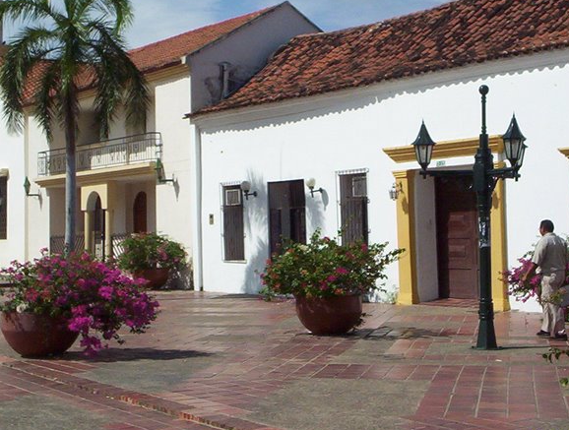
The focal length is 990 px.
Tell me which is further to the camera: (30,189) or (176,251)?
(30,189)

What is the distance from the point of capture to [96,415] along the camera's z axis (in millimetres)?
8443

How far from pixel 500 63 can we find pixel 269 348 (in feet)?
21.6

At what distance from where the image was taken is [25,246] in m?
31.4

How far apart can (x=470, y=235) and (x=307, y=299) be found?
17.9ft

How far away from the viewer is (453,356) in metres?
11.2

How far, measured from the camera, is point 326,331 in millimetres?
13336

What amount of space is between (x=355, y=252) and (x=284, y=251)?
100cm

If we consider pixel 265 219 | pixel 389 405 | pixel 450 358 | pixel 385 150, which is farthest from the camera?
pixel 265 219

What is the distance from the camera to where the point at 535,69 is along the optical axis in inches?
610

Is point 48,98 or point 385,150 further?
point 48,98

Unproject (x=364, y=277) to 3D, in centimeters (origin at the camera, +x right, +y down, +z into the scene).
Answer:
(104, 81, 1291)

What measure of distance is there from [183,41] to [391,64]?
34.5 feet

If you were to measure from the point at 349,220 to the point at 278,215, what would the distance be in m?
2.53

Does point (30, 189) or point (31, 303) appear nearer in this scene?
point (31, 303)

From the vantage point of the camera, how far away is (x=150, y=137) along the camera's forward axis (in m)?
25.2

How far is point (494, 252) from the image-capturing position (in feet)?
53.5

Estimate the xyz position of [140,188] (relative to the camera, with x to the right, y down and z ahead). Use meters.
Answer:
(-4.12, -0.76, 28.43)

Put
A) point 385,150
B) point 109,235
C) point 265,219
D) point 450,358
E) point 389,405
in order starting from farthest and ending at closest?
point 109,235
point 265,219
point 385,150
point 450,358
point 389,405

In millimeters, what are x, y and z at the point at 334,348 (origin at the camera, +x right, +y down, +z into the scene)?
(610, 1637, 12252)

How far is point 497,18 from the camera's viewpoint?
17.9 meters

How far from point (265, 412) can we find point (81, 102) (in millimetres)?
21977

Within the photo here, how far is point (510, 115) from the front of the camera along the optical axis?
51.7 feet
